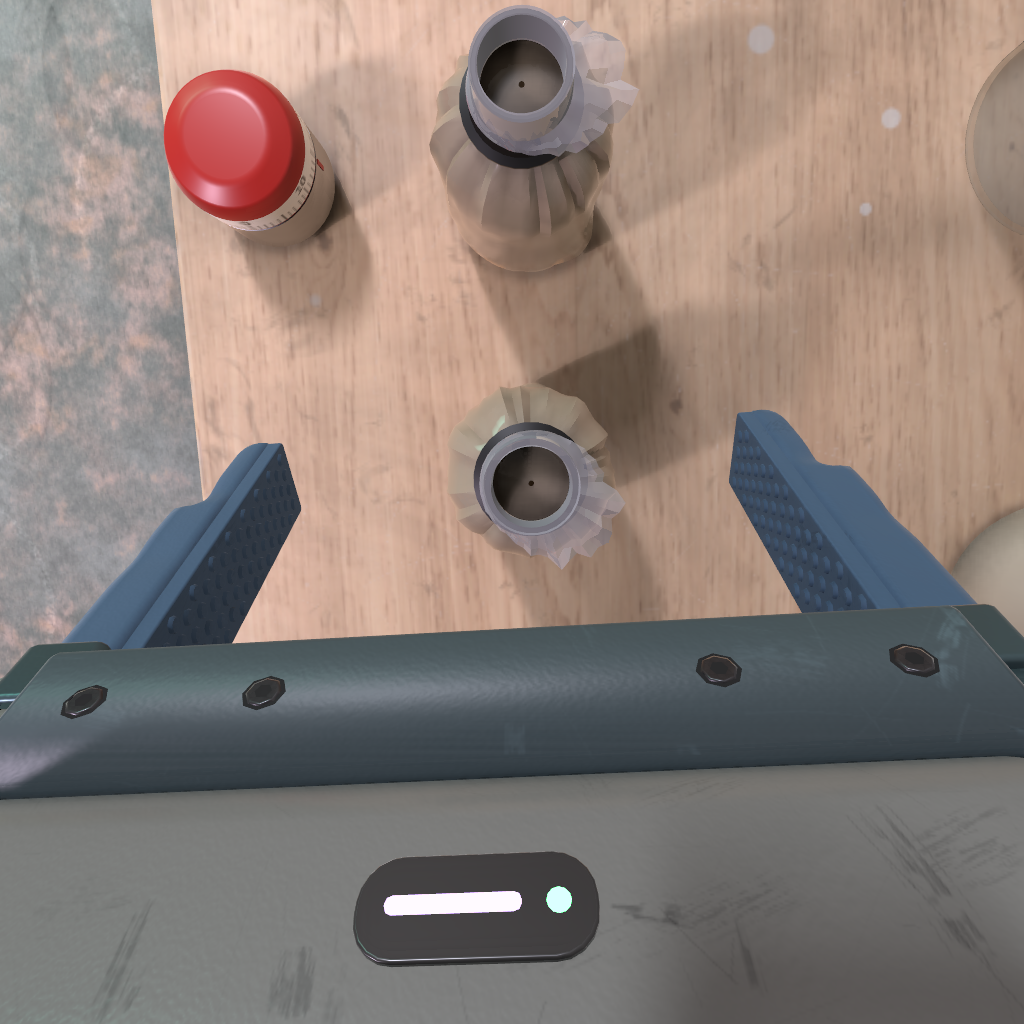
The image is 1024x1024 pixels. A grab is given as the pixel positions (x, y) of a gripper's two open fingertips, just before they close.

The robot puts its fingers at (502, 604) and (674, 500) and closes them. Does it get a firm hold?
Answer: No

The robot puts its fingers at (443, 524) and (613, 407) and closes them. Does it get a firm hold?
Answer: Yes

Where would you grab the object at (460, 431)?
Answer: [[425, 490], [636, 454]]

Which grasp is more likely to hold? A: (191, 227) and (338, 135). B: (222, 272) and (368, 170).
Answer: A

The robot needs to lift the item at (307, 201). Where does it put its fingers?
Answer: [[202, 235], [313, 94]]

